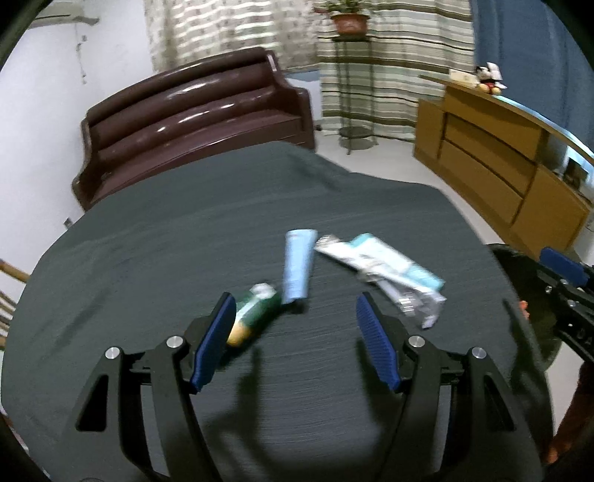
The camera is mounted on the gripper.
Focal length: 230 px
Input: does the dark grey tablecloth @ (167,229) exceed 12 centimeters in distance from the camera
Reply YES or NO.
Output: YES
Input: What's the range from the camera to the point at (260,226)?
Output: 22.9 centimeters
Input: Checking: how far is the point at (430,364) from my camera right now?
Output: 5.9 centimeters
